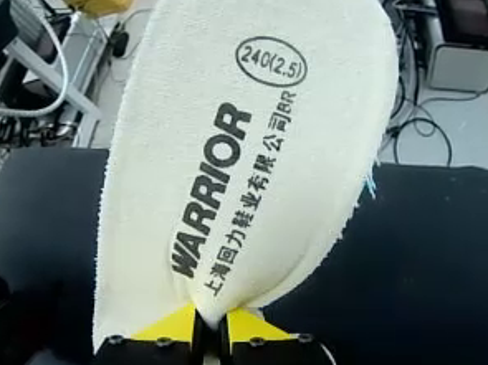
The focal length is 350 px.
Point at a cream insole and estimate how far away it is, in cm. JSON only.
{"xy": [252, 139], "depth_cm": 9.0}
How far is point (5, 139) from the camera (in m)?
1.755
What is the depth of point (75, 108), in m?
1.520
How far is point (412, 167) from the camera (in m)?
0.277
